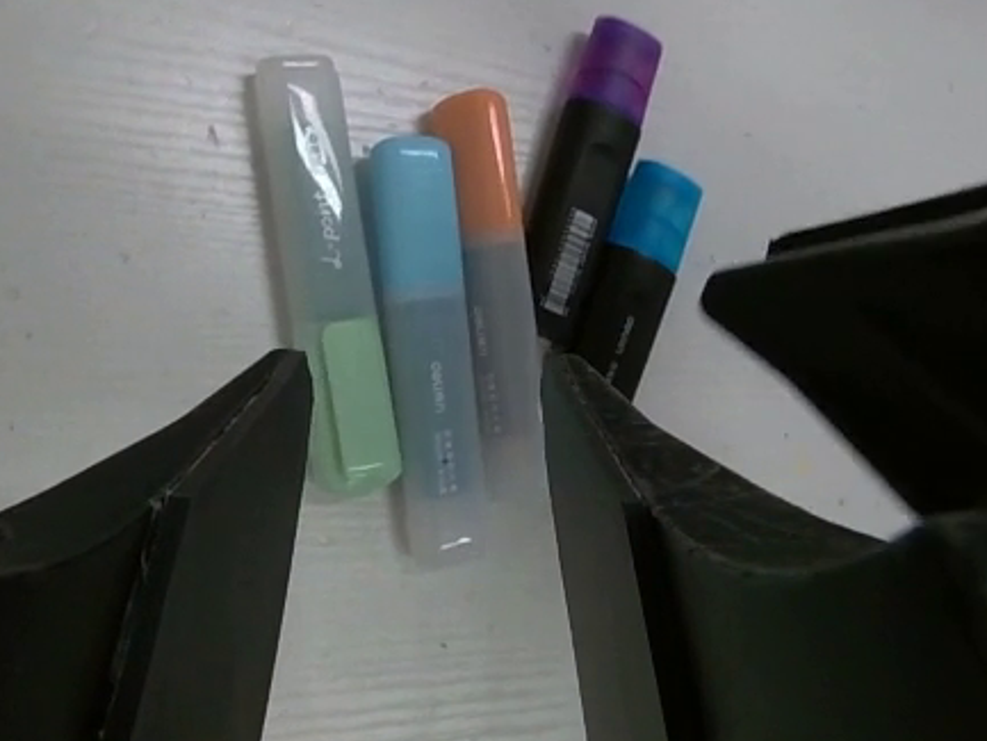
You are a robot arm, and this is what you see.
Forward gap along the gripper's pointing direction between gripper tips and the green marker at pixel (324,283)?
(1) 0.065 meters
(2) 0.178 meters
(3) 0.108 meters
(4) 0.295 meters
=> 1
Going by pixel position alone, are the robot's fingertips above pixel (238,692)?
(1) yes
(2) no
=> 1
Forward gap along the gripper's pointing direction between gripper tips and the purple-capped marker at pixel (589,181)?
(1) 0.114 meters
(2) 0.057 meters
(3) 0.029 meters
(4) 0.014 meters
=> 1
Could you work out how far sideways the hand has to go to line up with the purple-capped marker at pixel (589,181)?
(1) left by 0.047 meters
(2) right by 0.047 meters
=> 2
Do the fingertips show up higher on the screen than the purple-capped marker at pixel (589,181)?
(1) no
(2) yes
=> 1
